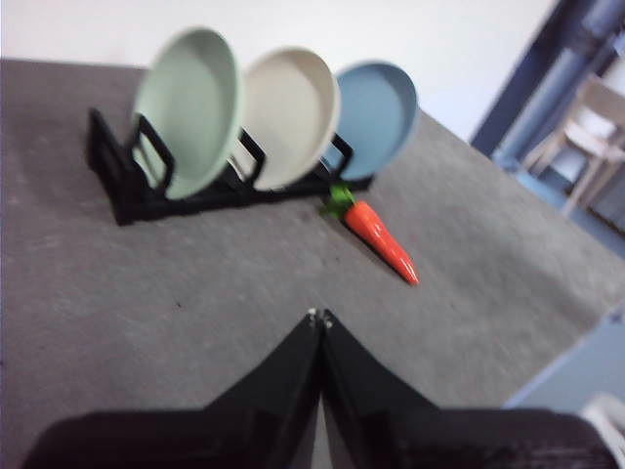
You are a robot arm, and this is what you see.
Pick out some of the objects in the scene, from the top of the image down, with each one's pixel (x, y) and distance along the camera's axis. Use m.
1. green plate: [192, 94]; 0.545 m
2. blue plate: [379, 106]; 0.708 m
3. white plate: [292, 110]; 0.601 m
4. black dish rack: [125, 184]; 0.459 m
5. red toy carrot: [358, 216]; 0.618 m

